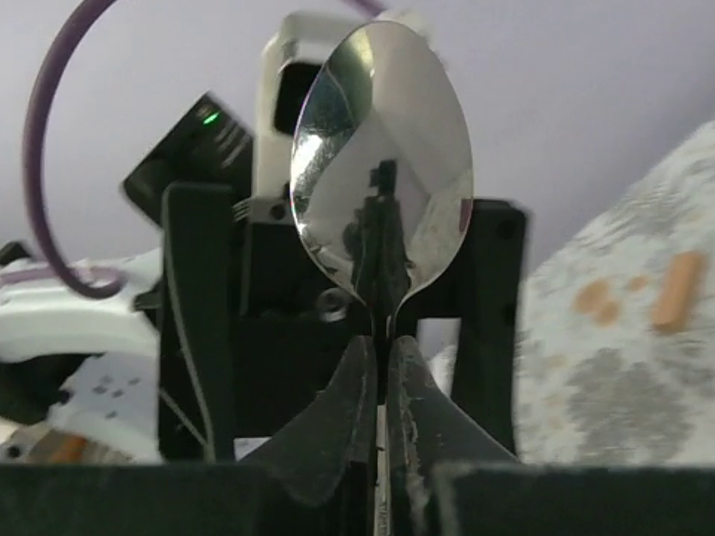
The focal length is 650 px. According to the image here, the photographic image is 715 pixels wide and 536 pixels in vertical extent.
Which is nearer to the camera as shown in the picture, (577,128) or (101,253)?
(577,128)

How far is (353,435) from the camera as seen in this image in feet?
0.288

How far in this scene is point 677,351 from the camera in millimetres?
495

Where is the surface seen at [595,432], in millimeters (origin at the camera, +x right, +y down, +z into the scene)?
(194, 134, 512)

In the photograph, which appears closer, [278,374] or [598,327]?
[278,374]

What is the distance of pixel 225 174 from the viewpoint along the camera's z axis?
0.963 ft

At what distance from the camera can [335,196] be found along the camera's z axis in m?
0.152

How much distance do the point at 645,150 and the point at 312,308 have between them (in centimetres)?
61.7

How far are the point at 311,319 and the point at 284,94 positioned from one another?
83 mm

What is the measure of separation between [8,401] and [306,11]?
1.530 feet

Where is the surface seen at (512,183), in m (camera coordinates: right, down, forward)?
(0.185, -0.101, 0.760)

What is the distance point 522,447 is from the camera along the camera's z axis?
1.880ft

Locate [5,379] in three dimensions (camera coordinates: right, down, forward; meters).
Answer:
(-0.261, 0.083, 0.488)

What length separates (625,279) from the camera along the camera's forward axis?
1.994ft

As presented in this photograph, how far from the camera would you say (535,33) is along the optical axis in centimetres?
68.0

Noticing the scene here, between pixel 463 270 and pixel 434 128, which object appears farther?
pixel 463 270

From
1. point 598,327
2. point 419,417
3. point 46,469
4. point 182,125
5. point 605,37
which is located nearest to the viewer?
point 46,469

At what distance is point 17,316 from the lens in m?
0.446

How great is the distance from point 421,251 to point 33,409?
1.488ft

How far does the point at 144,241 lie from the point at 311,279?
23.83 inches

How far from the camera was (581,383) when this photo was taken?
56.2cm

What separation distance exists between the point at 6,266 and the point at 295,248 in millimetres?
336

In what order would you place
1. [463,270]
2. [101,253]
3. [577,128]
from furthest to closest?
[101,253], [577,128], [463,270]
